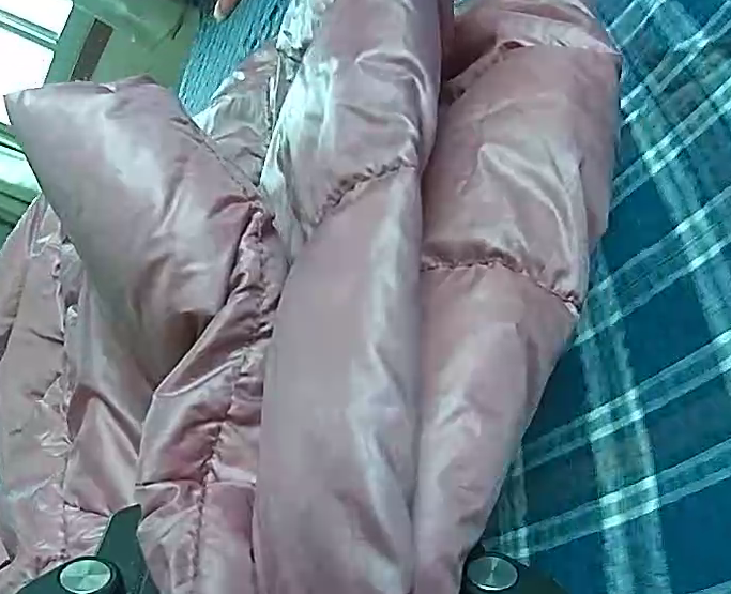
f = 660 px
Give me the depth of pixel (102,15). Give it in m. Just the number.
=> 1.678
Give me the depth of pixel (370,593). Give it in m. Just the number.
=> 0.074
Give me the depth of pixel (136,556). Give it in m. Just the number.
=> 0.085
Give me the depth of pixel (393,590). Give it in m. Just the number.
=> 0.075
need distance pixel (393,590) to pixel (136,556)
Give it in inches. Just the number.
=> 1.5
